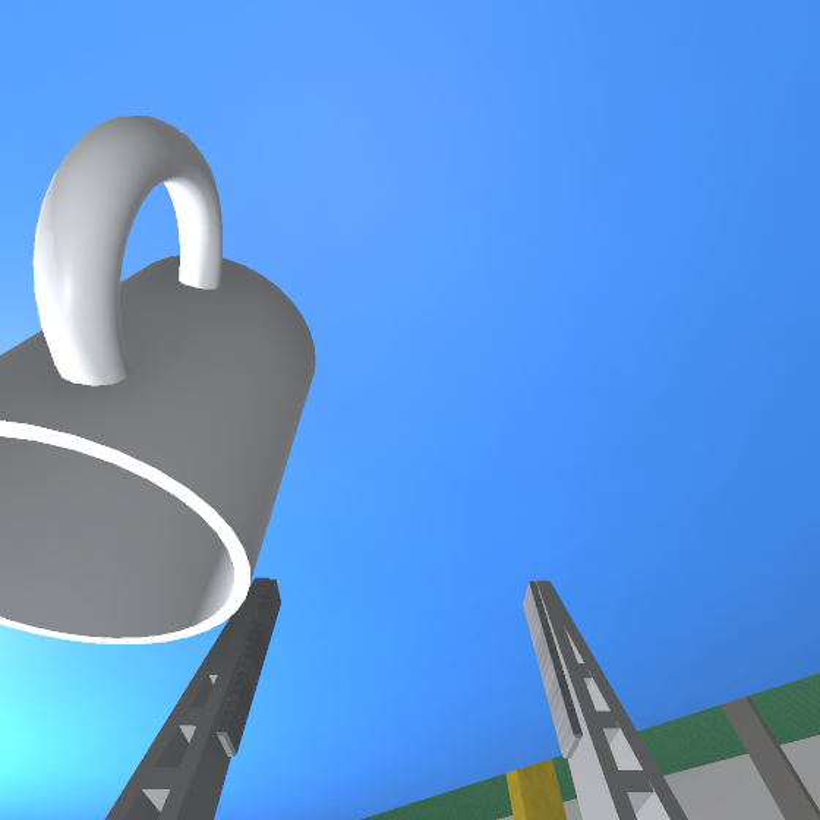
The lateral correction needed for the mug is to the left.
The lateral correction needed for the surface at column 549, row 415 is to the right.
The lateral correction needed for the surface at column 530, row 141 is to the right.
